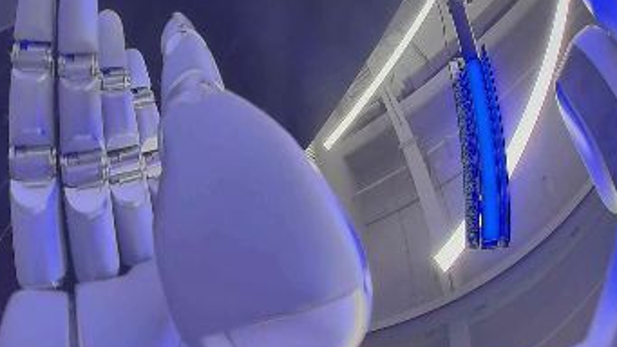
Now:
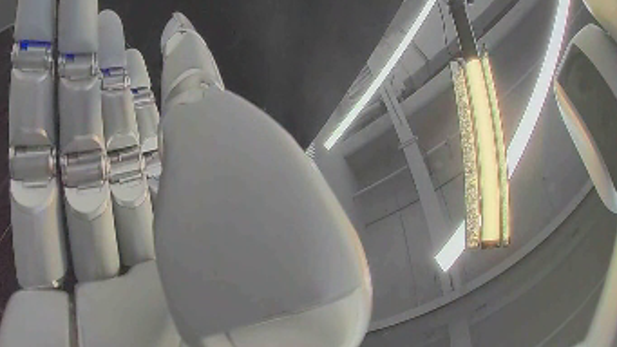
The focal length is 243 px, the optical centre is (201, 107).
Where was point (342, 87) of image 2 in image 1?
[342, 87]
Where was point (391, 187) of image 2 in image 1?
[391, 186]
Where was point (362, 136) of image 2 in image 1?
[362, 136]
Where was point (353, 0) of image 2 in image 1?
[353, 0]
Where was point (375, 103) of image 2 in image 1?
[374, 103]
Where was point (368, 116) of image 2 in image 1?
[367, 116]
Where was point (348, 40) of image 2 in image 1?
[347, 40]
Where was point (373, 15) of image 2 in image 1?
[372, 15]
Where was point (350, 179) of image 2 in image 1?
[349, 179]
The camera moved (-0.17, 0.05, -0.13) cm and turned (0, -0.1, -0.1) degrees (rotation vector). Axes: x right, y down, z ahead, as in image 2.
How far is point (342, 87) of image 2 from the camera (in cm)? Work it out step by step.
In image 1: (342, 87)
Lens distortion: too large to triangulate
Depth: about 121.2 cm
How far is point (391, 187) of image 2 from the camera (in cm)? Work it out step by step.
In image 1: (391, 186)
Lens distortion: too large to triangulate
Depth: about 198.0 cm
